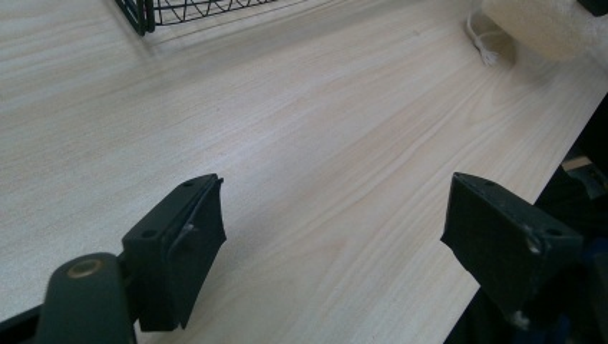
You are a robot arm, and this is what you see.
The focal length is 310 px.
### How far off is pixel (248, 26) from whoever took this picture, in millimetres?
Estimated at 185 millimetres.

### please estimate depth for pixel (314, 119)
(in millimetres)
Estimated at 177 millimetres.

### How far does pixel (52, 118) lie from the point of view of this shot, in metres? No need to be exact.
The depth is 0.13 metres.

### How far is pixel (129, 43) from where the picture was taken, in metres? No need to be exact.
Roughly 0.15 metres from the viewpoint.

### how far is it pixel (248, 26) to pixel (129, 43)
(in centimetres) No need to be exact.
That's roughly 7 centimetres.

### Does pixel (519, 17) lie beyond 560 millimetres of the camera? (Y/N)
N

